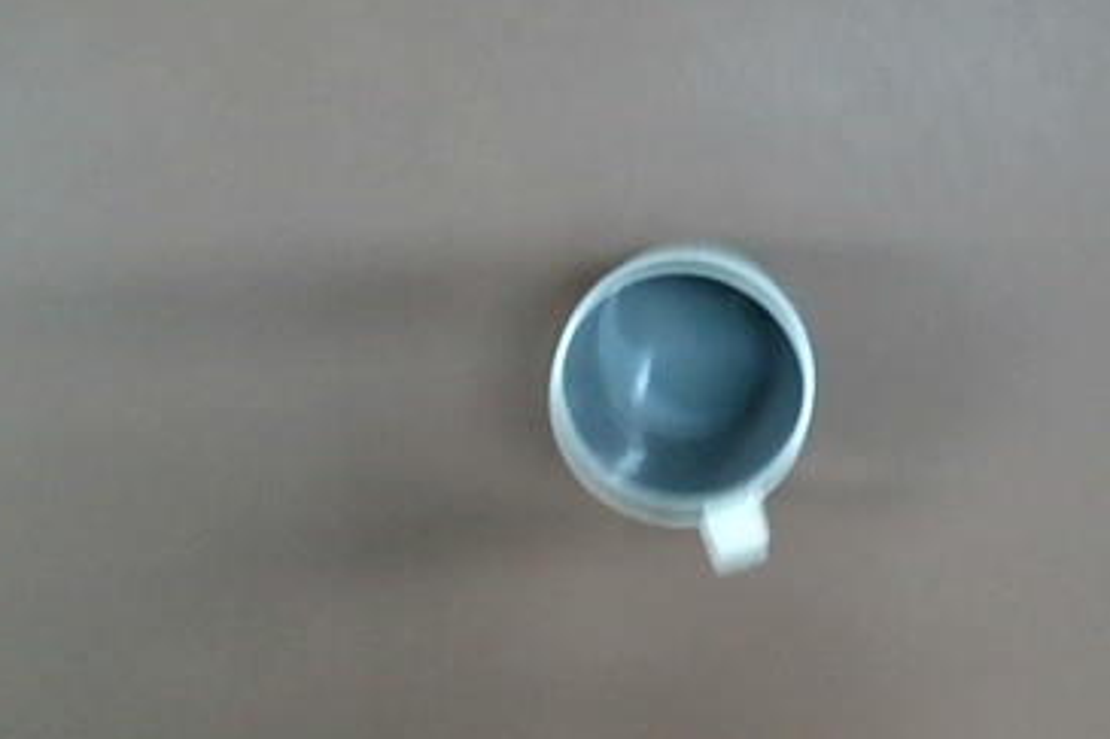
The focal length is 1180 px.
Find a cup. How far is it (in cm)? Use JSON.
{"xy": [685, 372], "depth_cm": 45.0}
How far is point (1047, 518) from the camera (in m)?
0.465
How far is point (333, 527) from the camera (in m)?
0.474
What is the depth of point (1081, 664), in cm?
47.6
